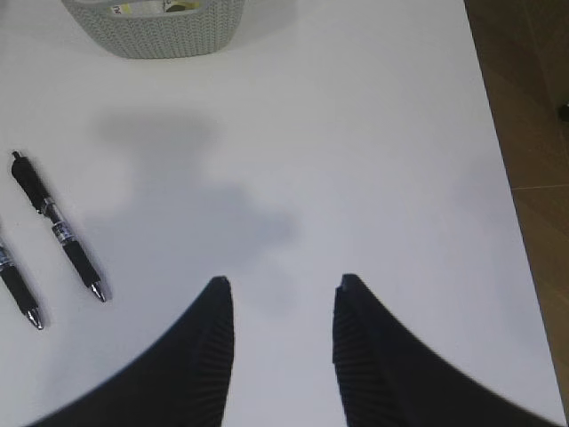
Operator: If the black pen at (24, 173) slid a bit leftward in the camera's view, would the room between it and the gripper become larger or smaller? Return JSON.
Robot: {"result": "larger"}
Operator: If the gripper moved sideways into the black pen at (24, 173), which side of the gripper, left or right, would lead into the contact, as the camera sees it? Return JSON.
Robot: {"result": "left"}
